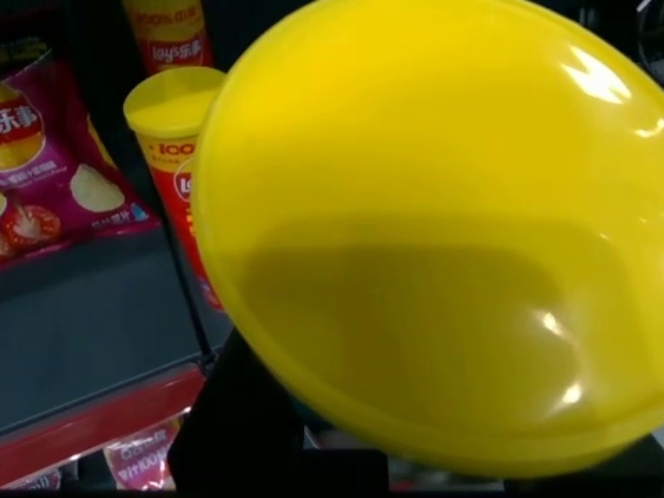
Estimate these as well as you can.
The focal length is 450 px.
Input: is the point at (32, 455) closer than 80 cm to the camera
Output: yes
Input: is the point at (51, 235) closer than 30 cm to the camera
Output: no
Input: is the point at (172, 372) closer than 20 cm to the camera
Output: no
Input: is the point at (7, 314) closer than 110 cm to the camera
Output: yes
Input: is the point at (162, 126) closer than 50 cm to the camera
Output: yes
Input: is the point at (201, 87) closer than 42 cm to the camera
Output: yes
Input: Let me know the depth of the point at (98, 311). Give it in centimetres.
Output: about 42.8 cm
